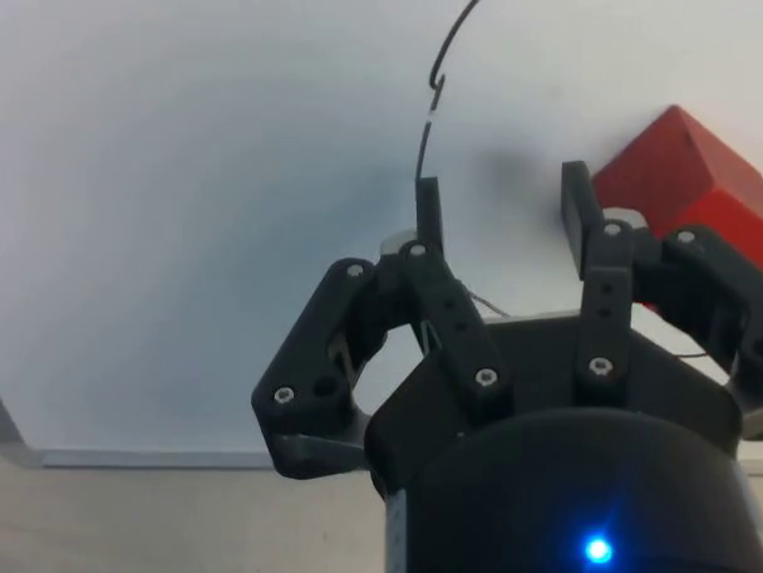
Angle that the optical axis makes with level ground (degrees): 46 degrees
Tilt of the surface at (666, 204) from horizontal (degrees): 88 degrees
